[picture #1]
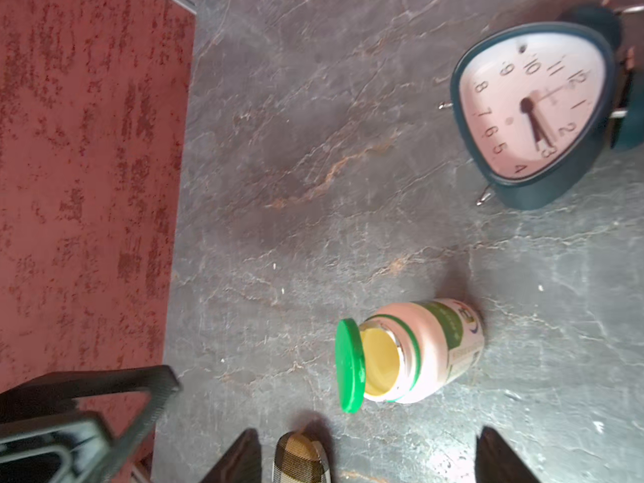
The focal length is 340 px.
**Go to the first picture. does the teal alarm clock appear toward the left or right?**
right

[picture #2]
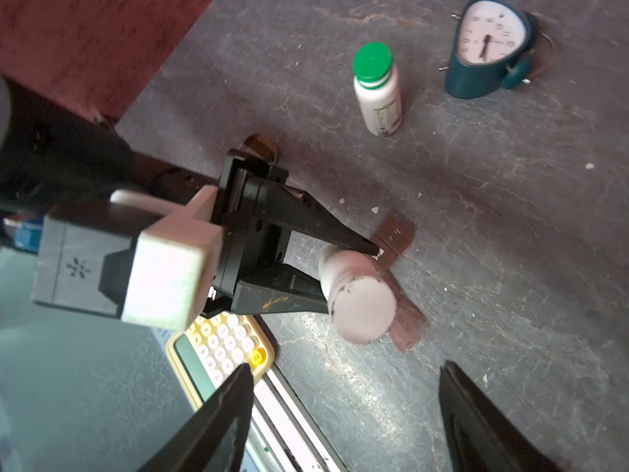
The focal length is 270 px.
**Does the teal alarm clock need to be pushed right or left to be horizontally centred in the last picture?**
left

